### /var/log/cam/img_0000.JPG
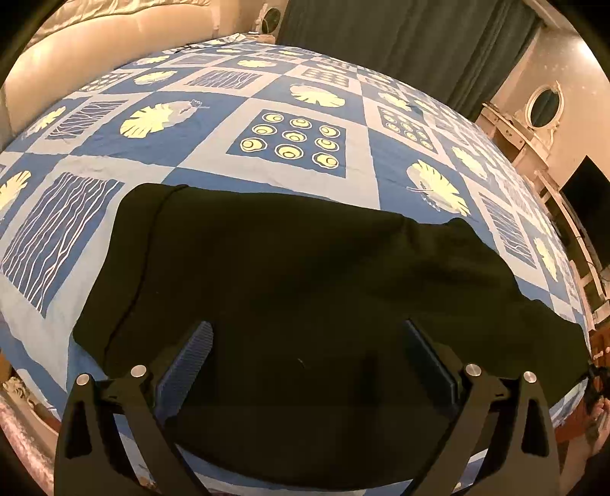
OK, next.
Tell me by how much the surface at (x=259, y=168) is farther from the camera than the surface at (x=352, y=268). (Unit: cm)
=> I'd say 7.1 centimetres.
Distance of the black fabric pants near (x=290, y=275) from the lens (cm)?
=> 15.8 centimetres from the camera.
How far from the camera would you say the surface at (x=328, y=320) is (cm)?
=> I'd say 15.4 centimetres.
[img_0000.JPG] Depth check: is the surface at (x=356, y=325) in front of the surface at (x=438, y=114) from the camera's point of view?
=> yes
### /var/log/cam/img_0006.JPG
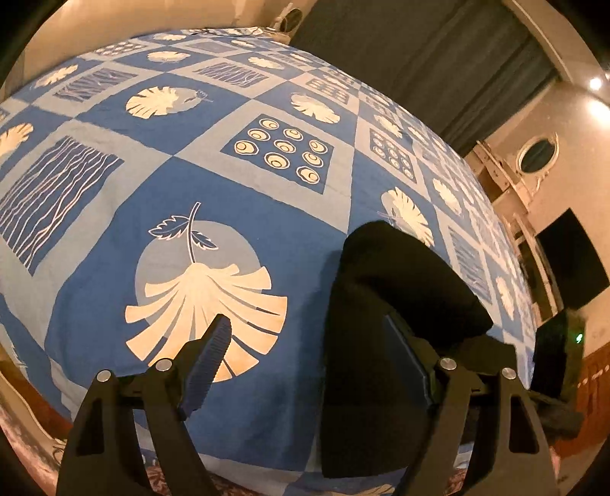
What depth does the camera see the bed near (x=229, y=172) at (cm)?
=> Depth: 24.9 centimetres.
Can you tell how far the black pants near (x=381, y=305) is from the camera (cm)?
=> About 17.0 centimetres.
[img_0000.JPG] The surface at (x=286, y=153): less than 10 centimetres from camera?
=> no
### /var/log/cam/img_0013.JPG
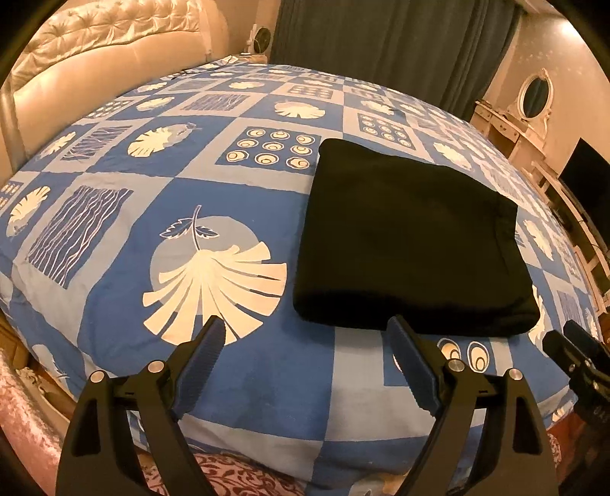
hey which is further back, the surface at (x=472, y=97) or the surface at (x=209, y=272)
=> My answer is the surface at (x=472, y=97).
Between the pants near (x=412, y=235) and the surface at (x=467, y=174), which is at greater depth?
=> The surface at (x=467, y=174) is further away.
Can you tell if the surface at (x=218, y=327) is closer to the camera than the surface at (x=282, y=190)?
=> yes
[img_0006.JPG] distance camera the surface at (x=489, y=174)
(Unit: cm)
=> 192.9 centimetres or so.
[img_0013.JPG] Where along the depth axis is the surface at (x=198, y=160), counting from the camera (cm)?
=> The surface at (x=198, y=160) sits about 30.8 centimetres away.
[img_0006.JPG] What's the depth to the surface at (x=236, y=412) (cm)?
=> 13.2 centimetres from the camera.
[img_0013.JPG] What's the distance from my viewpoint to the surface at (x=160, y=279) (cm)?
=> Its depth is about 17.9 centimetres.
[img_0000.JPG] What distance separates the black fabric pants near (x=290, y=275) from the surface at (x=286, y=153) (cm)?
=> Just about 17.8 centimetres.
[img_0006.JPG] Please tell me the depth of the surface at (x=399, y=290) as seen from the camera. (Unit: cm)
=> 18.3 centimetres.
